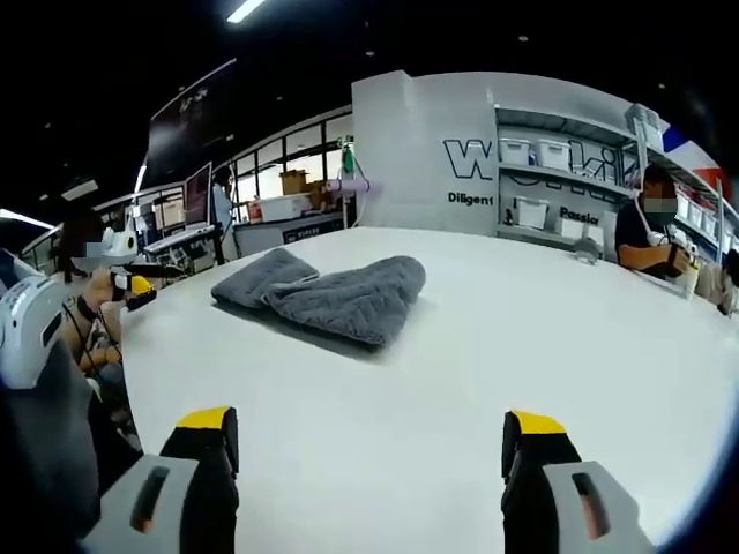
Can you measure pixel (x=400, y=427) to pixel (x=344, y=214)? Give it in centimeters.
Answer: 276.1 centimeters.
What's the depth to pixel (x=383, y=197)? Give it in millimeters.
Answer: 2773 millimeters.
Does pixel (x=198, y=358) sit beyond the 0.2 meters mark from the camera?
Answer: Yes.
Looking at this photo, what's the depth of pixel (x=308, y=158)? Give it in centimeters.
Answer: 384.4 centimeters.
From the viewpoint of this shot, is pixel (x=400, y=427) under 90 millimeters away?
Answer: No.
